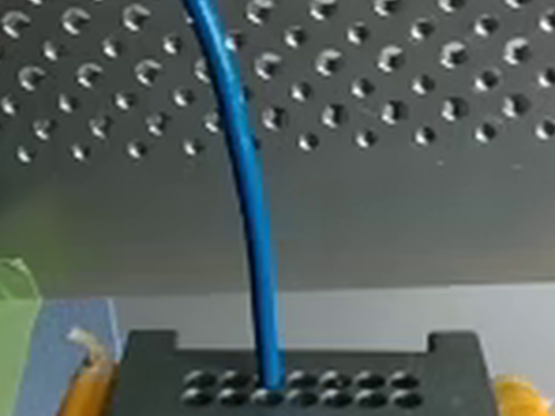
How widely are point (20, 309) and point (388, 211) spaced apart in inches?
6.00

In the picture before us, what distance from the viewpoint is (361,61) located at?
36.9 cm

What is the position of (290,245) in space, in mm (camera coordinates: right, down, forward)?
(5, 14, 418)

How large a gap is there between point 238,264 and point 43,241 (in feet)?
0.243

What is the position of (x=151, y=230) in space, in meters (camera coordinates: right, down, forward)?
(-0.047, 0.008, 0.420)

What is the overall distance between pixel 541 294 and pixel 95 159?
184 mm

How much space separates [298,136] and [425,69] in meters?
0.050

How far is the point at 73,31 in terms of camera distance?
371mm

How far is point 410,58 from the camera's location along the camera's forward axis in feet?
1.203

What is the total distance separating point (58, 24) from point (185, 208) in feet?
0.270

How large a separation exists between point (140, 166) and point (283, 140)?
0.053m

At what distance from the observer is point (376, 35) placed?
0.363m

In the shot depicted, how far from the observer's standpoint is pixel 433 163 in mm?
391

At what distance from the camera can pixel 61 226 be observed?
421mm

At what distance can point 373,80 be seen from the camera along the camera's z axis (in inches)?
14.68

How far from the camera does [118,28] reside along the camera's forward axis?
368mm

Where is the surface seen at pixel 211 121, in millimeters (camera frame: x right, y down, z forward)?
(-23, -30, 392)

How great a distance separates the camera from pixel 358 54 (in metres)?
0.367
